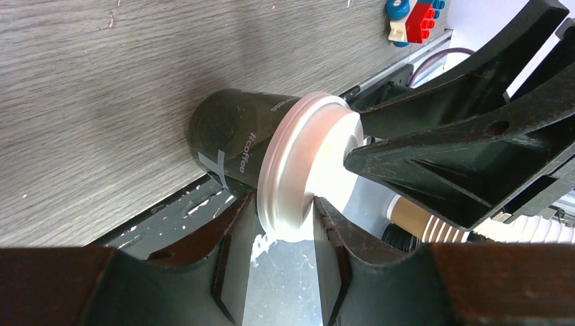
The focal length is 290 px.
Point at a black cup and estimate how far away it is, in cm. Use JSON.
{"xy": [236, 118], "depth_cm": 17.2}
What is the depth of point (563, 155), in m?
0.121
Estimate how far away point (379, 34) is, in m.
0.372
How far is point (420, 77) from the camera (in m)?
0.540
